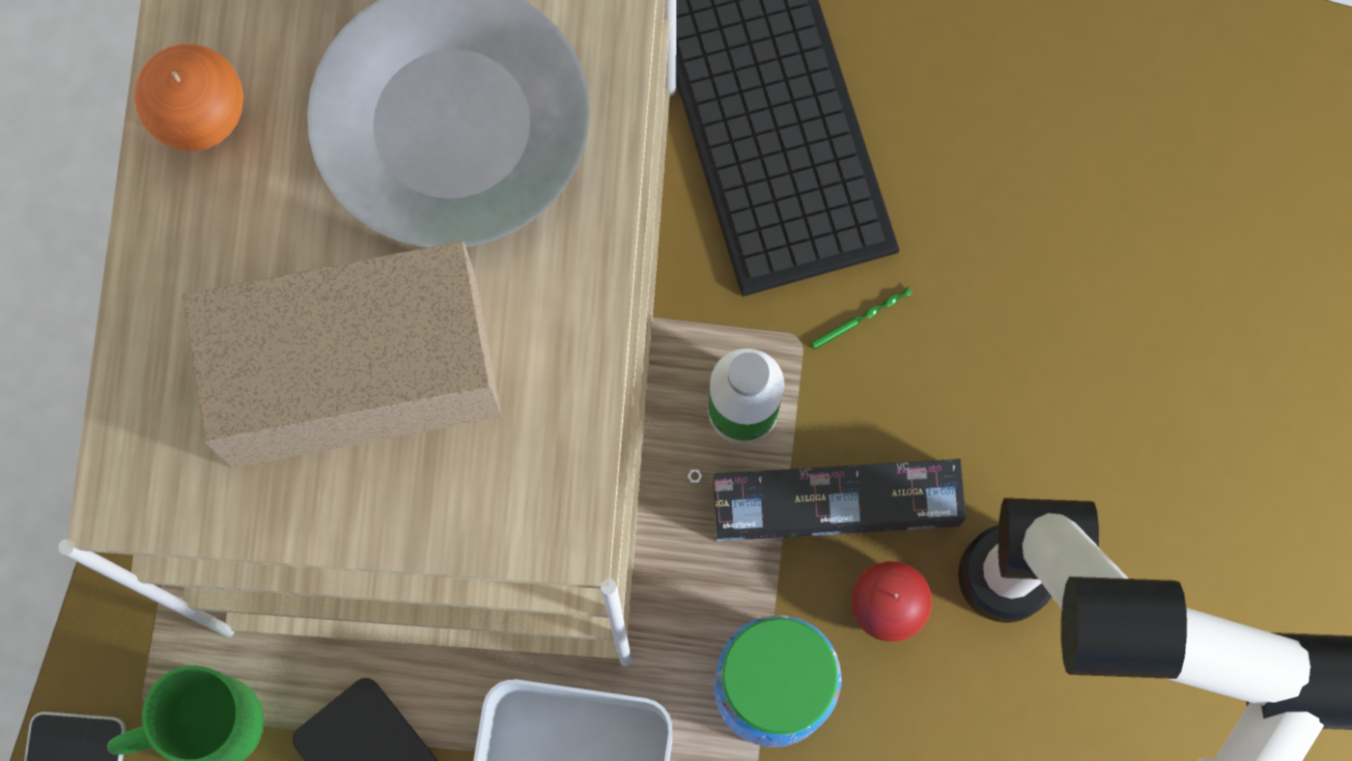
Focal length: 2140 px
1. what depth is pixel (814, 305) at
1.70 m
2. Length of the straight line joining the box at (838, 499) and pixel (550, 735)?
0.28 m
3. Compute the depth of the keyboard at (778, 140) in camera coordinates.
1.72 m
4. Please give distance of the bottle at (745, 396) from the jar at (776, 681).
0.21 m
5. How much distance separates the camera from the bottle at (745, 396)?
1.57 m
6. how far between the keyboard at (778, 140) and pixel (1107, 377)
0.32 m
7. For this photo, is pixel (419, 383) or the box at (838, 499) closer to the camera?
Pixel (419, 383)
